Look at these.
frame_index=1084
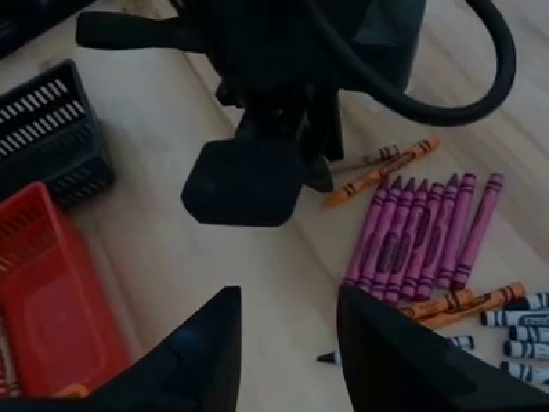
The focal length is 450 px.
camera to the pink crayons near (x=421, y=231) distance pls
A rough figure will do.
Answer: ~30 centimeters
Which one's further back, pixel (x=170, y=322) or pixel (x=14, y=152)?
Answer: pixel (x=14, y=152)
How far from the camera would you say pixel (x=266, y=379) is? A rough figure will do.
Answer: ~28 centimeters
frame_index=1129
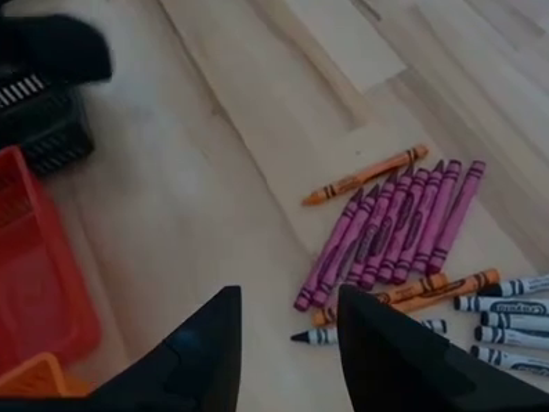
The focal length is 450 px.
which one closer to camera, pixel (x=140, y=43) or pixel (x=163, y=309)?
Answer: pixel (x=163, y=309)
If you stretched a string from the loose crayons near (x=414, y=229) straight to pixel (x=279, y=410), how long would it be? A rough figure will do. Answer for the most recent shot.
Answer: ~14 centimeters
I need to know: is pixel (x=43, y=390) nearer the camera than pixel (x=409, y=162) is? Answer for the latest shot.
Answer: yes
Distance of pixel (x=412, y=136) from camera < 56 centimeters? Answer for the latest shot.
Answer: yes
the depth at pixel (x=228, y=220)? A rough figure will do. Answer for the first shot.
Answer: ~23 centimeters
